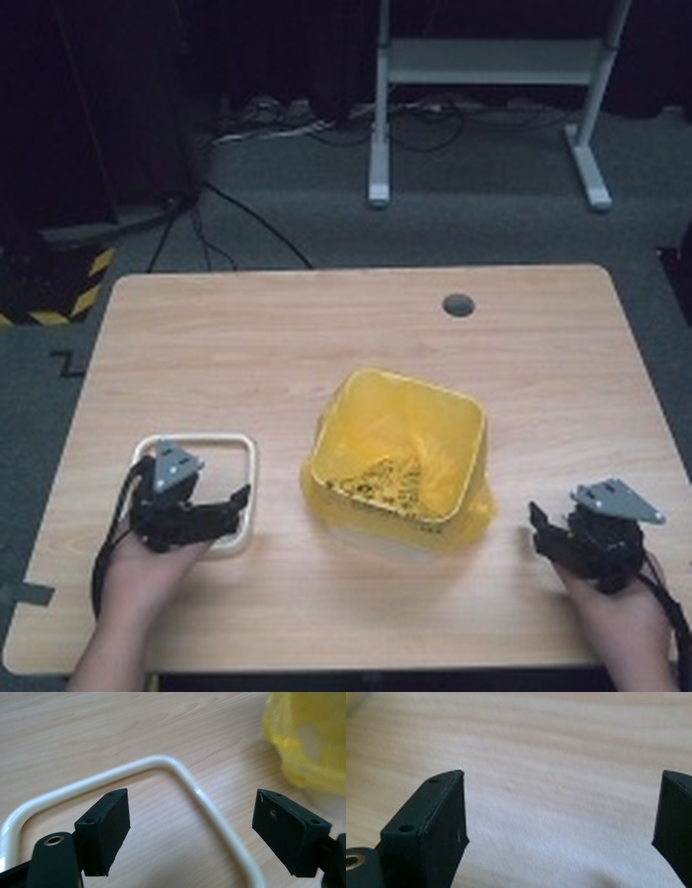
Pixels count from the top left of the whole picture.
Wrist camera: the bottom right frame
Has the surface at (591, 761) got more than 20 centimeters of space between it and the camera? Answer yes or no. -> no
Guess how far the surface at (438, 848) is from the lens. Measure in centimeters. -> The surface at (438, 848) sits about 7.5 centimeters away.
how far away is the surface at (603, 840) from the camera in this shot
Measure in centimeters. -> The depth is 13.0 centimeters.
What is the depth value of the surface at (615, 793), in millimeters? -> Its depth is about 142 millimeters.
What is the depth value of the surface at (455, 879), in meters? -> The surface at (455, 879) sits about 0.121 meters away.
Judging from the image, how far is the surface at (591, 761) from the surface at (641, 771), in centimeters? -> Estimated: 2.3 centimeters.
